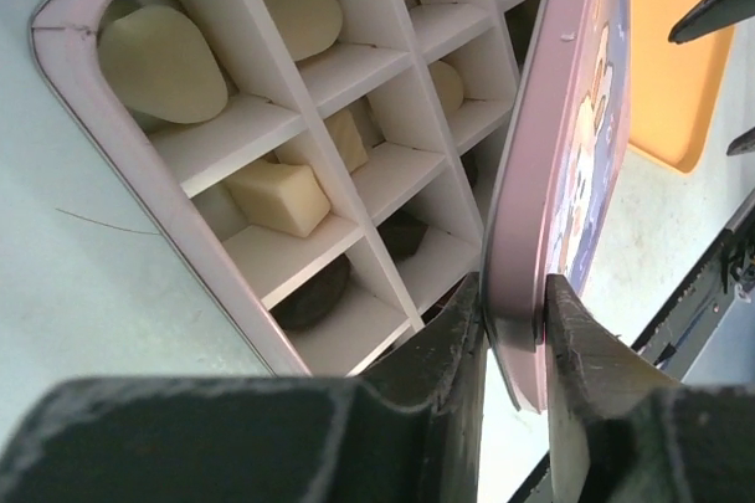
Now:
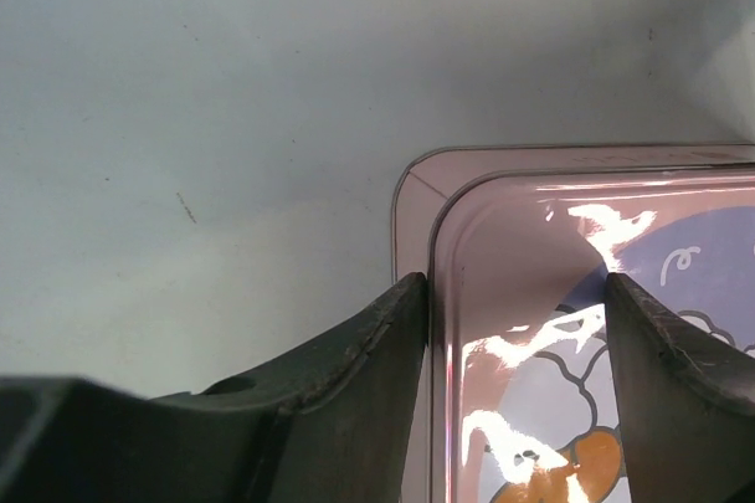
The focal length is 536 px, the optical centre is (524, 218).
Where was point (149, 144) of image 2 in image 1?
out of view
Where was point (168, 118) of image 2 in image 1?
out of view
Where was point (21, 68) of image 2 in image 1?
out of view
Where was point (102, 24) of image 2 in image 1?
out of view
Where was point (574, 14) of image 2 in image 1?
out of view
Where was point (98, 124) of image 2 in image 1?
out of view
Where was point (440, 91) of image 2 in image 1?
out of view
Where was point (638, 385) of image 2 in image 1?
on the gripper
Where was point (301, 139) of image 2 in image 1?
out of view
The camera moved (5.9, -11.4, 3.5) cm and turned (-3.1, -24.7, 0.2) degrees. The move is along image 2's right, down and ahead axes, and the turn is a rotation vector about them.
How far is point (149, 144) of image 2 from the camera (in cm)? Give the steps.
Same point in image 1: out of view, so can't triangulate
Depth by eye ≈ 14.4 cm
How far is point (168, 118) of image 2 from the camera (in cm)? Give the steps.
Same point in image 1: out of view, so can't triangulate
Depth by eye ≈ 14.5 cm
